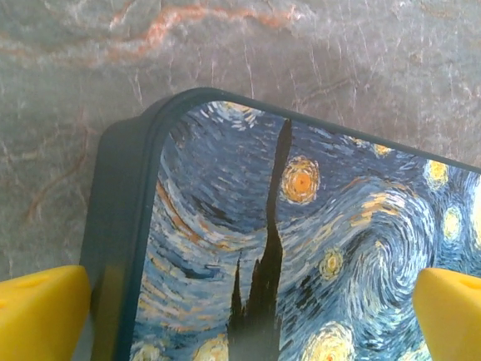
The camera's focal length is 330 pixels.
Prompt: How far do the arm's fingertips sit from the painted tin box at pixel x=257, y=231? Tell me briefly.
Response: The painted tin box at pixel x=257, y=231 is located 17 mm from the end effector's fingertips.

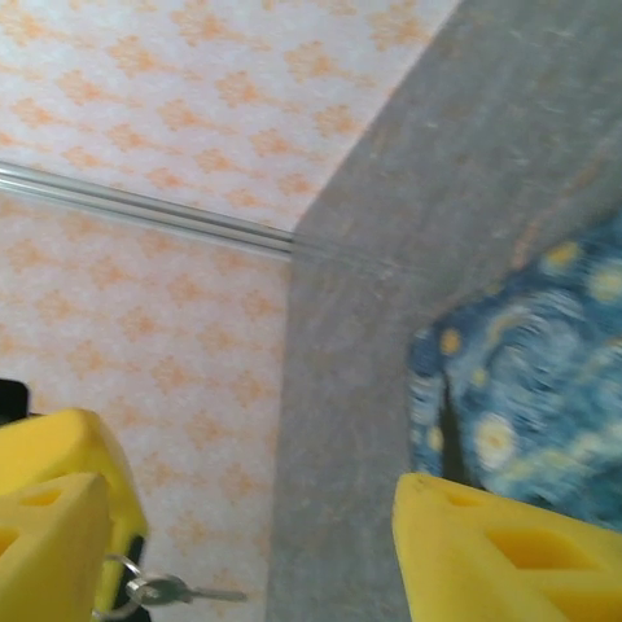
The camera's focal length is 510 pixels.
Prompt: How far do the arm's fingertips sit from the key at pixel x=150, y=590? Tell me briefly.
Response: The key at pixel x=150, y=590 is located 94 mm from the end effector's fingertips.

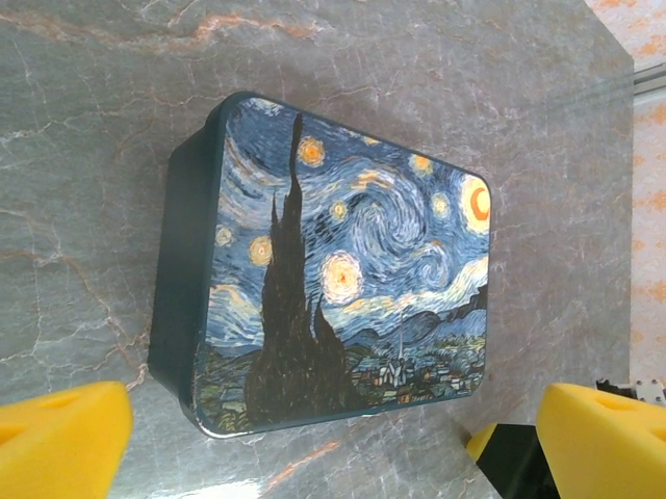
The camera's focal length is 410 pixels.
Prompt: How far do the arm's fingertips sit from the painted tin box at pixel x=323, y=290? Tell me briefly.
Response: The painted tin box at pixel x=323, y=290 is located 80 mm from the end effector's fingertips.

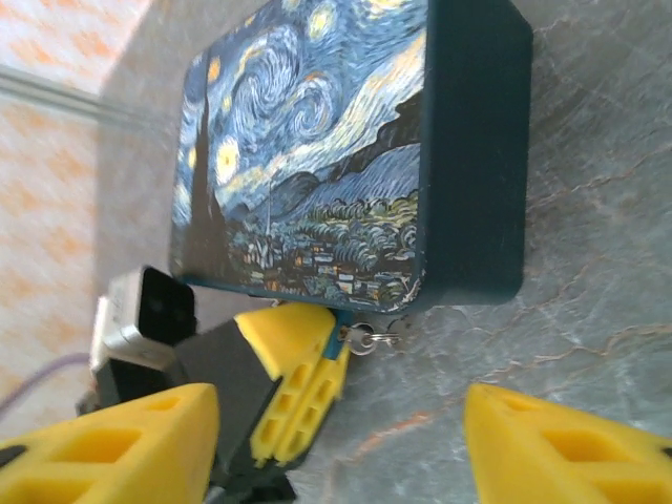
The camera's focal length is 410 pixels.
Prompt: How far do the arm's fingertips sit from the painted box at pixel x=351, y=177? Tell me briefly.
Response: The painted box at pixel x=351, y=177 is located 70 mm from the end effector's fingertips.

